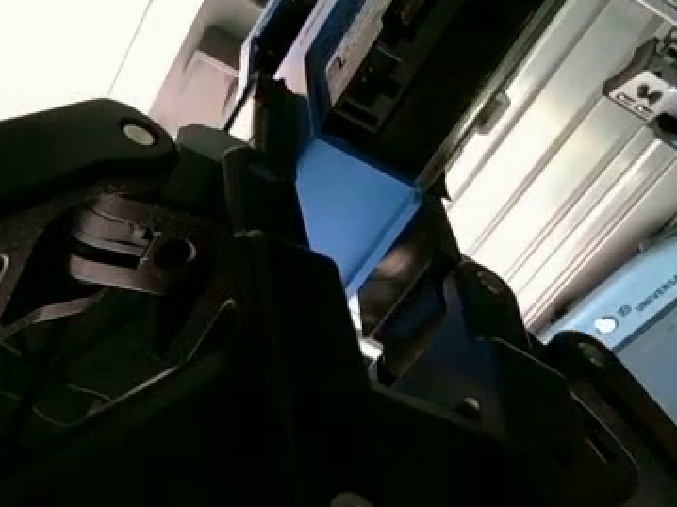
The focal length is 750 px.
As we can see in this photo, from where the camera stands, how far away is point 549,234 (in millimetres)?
586

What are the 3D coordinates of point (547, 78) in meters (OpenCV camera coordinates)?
(0.143, -0.121, 0.515)

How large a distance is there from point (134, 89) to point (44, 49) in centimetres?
6.6

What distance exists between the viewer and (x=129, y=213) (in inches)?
4.02

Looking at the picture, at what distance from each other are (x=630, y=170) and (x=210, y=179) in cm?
50.4

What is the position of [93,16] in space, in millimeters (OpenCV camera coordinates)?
(-163, -158, 478)

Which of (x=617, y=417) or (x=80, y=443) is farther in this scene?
(x=617, y=417)

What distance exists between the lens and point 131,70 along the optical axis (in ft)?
1.642

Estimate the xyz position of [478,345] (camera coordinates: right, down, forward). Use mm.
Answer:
(20, 13, 108)

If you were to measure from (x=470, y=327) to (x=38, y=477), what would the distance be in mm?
69

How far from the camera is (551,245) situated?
0.592m

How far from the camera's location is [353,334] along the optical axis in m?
0.089

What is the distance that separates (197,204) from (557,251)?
1.713 feet

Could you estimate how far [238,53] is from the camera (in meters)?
0.469

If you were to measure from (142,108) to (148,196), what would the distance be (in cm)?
43.8

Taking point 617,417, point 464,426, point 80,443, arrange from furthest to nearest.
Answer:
point 617,417 → point 464,426 → point 80,443

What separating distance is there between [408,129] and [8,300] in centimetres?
7.4

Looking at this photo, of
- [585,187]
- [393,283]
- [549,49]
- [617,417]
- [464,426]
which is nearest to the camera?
[464,426]

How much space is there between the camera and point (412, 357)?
0.124m

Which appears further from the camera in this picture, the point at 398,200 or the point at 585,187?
the point at 585,187

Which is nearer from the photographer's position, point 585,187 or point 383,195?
point 383,195

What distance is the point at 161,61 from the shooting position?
49.8 centimetres

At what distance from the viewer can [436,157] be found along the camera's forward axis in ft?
0.449
